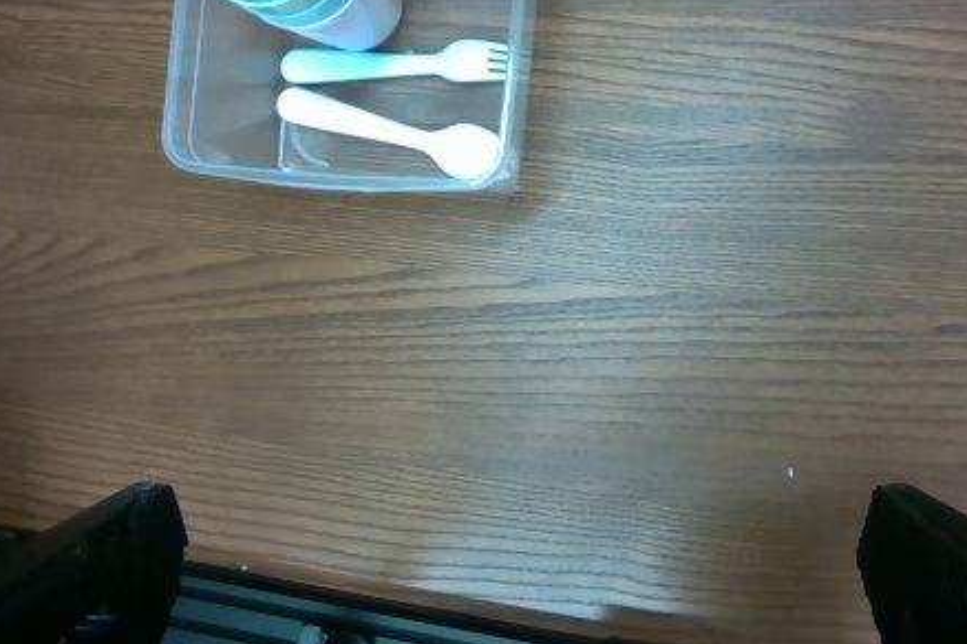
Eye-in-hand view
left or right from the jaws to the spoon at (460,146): left
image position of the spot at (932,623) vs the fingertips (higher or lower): lower
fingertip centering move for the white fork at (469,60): 3 cm to the left and 0 cm up
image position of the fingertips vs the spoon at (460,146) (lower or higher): lower
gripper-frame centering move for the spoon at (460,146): 3 cm to the left and 4 cm down
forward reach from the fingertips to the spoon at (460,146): 35 cm
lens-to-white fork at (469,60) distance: 43 cm
